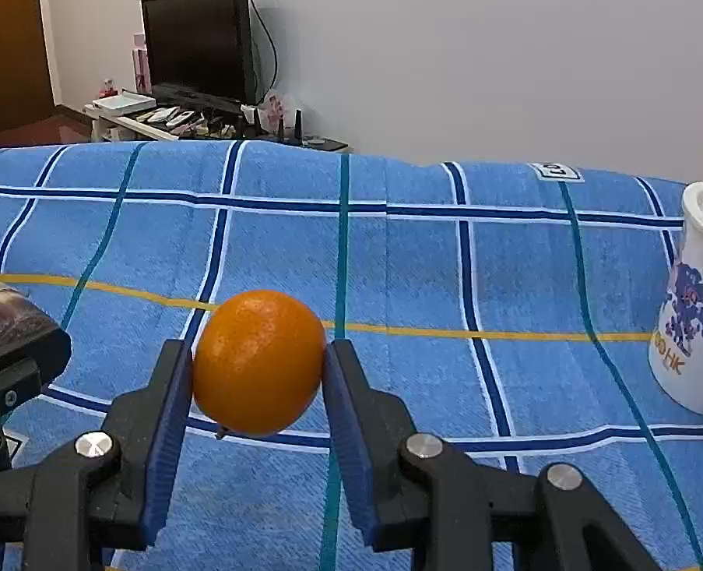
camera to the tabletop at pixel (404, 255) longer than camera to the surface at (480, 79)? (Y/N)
N.

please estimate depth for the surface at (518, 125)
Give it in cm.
Around 116.3 centimeters.

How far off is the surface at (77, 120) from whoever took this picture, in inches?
Around 129.0 inches.

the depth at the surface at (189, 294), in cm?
Around 26.6 centimeters.

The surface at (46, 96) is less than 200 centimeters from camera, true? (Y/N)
N.

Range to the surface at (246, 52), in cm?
Around 152.4 centimeters.

